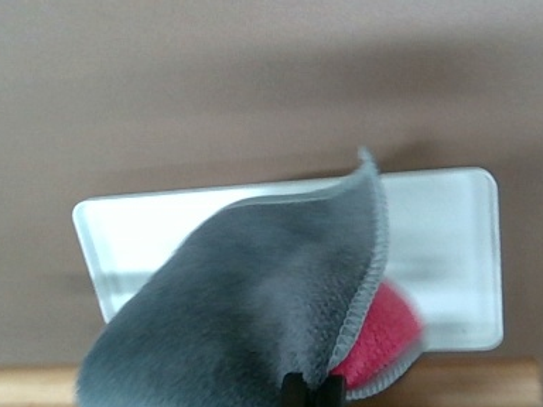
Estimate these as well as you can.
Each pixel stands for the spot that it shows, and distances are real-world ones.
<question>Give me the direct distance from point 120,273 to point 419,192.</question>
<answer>Approximately 18.8 cm.</answer>
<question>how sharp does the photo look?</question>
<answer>a bit soft and grainy</answer>
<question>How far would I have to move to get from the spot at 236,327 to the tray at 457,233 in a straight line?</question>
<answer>I get 15.6 cm.</answer>
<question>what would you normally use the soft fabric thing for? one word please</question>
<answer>cleaning</answer>
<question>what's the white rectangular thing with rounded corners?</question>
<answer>it's a shallow white tray.</answer>
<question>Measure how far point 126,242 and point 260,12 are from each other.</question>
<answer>Around 15.8 cm.</answer>
